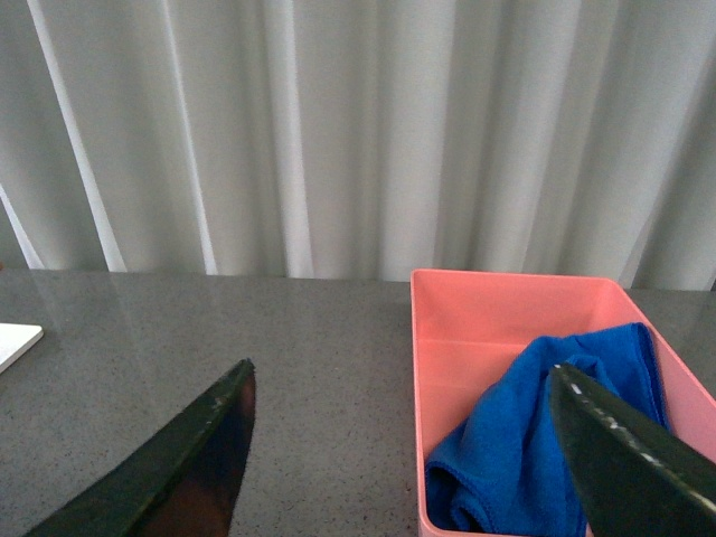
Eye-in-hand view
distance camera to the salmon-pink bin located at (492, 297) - 21.7 inches
